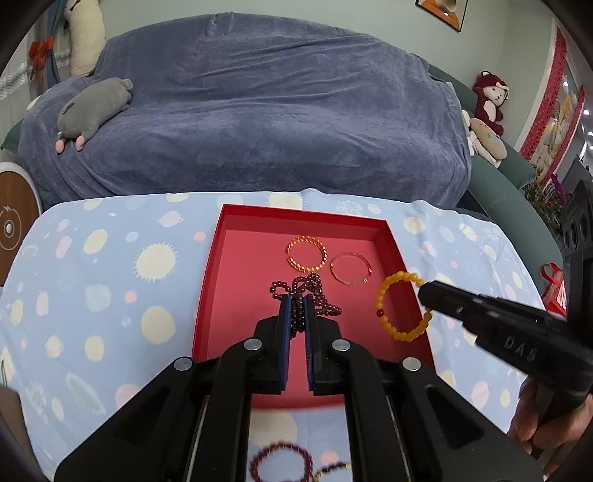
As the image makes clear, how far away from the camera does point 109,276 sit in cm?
23.5

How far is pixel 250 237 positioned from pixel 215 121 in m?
0.61

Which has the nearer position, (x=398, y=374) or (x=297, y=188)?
(x=398, y=374)

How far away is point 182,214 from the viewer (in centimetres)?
33.3

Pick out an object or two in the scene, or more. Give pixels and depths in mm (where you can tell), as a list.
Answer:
- yellow bead bracelet (392,311)
- thin rose-gold bangle (351,268)
- dark red bead bracelet (282,463)
- blue blanket (259,111): 780 mm
- twisted gold bangle (307,254)
- dark garnet bead strand (314,293)

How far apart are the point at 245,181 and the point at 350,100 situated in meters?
0.67

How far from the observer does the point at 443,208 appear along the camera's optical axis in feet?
3.35

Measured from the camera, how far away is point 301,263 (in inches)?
12.07

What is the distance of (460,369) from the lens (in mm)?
224

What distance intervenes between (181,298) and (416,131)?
4.027 feet

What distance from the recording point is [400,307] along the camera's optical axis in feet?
0.88

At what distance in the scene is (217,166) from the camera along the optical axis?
0.71m

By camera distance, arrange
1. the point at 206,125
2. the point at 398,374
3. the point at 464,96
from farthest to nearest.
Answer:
the point at 464,96, the point at 206,125, the point at 398,374

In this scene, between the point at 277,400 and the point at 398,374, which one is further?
the point at 277,400

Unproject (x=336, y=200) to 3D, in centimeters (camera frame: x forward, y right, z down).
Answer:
(42.2, 7.4, -7.7)

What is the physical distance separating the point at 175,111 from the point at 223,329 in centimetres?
92.2

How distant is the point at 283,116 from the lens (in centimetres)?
77.3

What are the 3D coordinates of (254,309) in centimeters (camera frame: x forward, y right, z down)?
(25.3, -5.0, 7.9)
